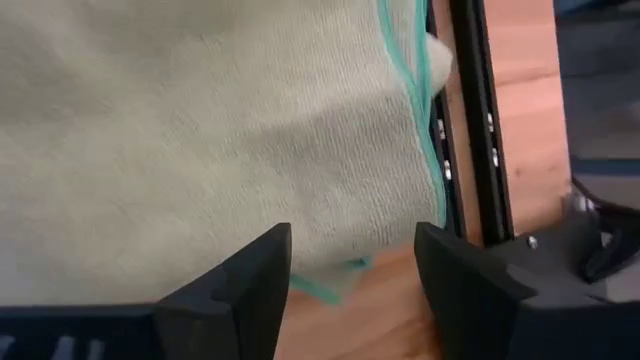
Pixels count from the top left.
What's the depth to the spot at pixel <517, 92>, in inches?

about 12.4 in

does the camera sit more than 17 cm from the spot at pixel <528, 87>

yes

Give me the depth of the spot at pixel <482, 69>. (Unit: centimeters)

about 29.6 cm

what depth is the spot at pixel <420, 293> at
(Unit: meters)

about 0.302 m

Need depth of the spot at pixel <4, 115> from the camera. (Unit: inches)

about 6.3 in

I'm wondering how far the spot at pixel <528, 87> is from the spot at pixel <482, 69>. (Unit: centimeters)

about 6.3 cm

